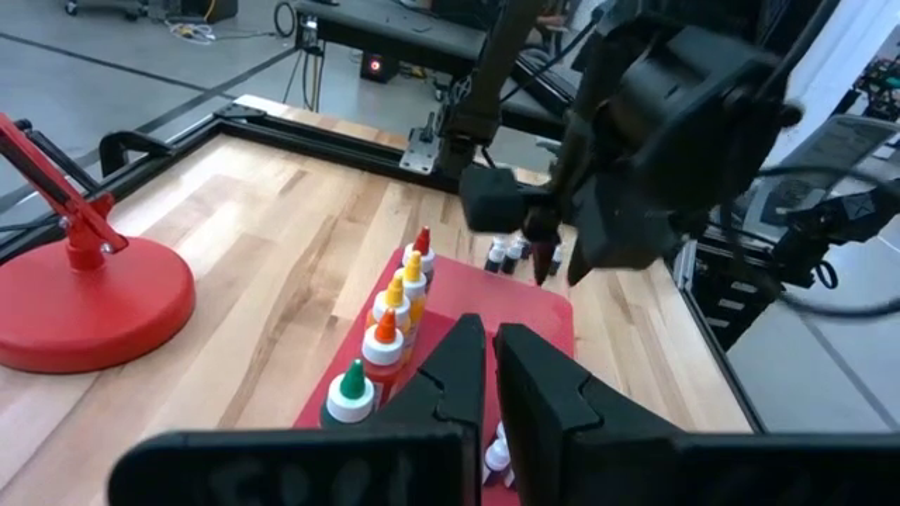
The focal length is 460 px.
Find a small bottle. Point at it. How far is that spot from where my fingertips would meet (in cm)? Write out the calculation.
Where the fingertips would meet: pixel (496, 337), depth ≈ 11.0 cm
Small bottle: pixel (348, 405), depth ≈ 26.4 cm
Ahead = object depth - fingertip depth = 26.4 - 11.0 = 15.4 cm
Right of the fingertips ≈ -7.2 cm
Down from the fingertips ≈ 6.7 cm
Straight-line distance = √(ahead² + right² + down²) = √(15.4² + (-7.2)² + 6.7²) = 18.3 cm
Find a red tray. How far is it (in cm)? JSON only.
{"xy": [470, 290], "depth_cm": 52.1}
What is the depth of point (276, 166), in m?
0.661
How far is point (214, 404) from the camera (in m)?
0.346
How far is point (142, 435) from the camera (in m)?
0.314
